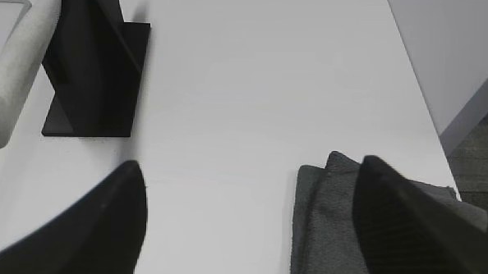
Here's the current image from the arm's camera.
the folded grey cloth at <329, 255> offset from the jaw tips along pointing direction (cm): 13.7
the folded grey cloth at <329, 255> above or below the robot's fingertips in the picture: below
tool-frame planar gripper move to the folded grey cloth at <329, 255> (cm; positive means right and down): [6.1, 16.1]
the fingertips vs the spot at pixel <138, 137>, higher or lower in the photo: lower
